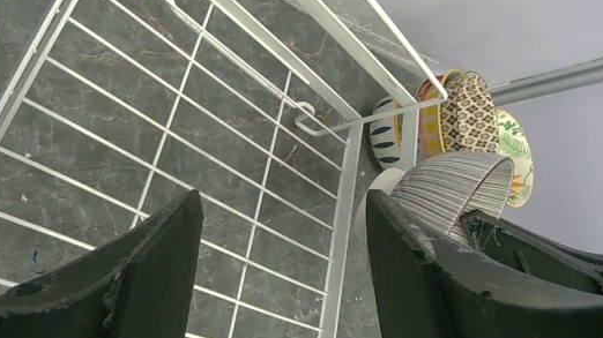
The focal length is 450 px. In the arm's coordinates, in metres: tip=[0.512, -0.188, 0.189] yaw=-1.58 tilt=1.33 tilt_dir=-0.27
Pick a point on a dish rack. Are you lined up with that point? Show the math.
Dish rack: pixel (349, 140)
Spot straight below the gripper: (70, 245)
Error right in the picture ≈ 0.213 m
Error up in the picture ≈ 0.107 m
Picture right, in the arm's axes = (cos(yaw), sin(yaw)) = (cos(-1.58), sin(-1.58)) = (-0.009, -1.000)
Picture up, in the arm's axes = (-sin(yaw), cos(yaw)) = (1.000, -0.009)
Move = error right × picture right + error up × picture up = 0.213 × (-0.009, -1.000) + 0.107 × (1.000, -0.009) = (0.105, -0.214) m
New position = tip + move = (0.512, -0.188) + (0.105, -0.214) = (0.617, -0.402) m
Distance to move = √(0.105² + (-0.214)²) = 0.238 m
Lined up (within 0.02 m)? 0.238 ≥ 0.02, so no
